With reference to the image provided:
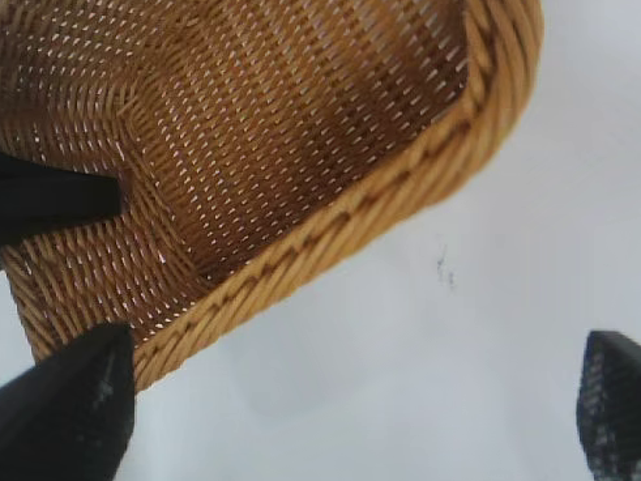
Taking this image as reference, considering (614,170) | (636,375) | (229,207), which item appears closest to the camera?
(636,375)

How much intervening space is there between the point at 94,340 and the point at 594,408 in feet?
0.275

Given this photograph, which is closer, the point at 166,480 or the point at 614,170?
the point at 614,170

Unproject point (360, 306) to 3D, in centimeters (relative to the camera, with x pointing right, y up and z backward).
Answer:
(2.1, -3.4, -35.0)

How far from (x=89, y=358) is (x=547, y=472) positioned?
23.7cm

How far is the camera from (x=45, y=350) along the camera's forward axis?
0.336 m

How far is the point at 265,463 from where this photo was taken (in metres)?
0.407

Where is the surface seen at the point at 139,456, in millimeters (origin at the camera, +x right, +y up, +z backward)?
(-129, -153, -500)

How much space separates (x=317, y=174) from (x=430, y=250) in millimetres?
76

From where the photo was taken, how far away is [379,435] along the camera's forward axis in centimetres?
34.6

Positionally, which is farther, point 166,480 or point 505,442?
point 166,480

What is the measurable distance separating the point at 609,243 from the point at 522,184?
0.044 m

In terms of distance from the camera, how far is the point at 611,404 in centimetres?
10.8

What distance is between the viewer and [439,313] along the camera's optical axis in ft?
1.041

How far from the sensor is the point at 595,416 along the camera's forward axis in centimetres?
11.3

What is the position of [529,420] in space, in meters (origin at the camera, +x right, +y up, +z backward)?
(0.090, -0.077, -0.289)

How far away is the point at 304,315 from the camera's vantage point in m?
0.377

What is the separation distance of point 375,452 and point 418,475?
27mm

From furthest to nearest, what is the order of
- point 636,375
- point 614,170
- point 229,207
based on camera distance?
point 229,207, point 614,170, point 636,375

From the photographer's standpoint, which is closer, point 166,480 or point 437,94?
point 437,94

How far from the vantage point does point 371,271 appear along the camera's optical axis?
0.344 m

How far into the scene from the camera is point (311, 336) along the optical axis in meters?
0.374

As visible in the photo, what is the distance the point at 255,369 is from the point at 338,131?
0.509 feet
